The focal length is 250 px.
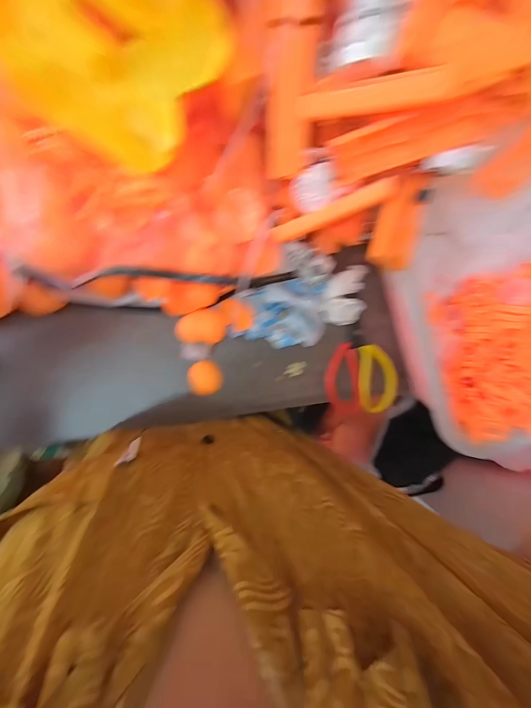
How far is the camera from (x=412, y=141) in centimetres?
19.8

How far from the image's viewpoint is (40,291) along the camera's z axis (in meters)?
0.266

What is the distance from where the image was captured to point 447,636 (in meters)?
0.128

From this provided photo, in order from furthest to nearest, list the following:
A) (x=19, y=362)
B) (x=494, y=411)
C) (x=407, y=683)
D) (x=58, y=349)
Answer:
(x=58, y=349)
(x=19, y=362)
(x=494, y=411)
(x=407, y=683)

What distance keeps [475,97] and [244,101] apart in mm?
167

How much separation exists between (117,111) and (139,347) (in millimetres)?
373

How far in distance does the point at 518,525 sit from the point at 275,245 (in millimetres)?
863

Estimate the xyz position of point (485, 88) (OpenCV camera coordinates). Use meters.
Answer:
(0.143, -0.173, 0.163)

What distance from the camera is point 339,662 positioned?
11.4 cm

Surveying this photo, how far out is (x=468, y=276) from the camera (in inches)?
10.80

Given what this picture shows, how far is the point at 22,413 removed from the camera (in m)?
0.336

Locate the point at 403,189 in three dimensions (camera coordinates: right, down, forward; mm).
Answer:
(119, -142, 216)

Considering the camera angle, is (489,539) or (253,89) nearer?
(253,89)

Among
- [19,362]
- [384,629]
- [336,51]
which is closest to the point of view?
[384,629]

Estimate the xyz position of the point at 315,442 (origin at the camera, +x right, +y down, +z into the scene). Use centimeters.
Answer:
(6.0, 10.6, 30.0)

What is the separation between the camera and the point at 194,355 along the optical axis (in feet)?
0.981

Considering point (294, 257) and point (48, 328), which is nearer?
point (294, 257)

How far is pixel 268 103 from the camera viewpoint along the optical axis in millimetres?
210

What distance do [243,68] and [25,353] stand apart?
383 millimetres

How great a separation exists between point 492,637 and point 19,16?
47.3 centimetres

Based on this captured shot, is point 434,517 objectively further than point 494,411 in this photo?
No

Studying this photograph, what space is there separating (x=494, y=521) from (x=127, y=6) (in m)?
1.072

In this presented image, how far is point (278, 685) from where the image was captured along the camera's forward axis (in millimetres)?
110
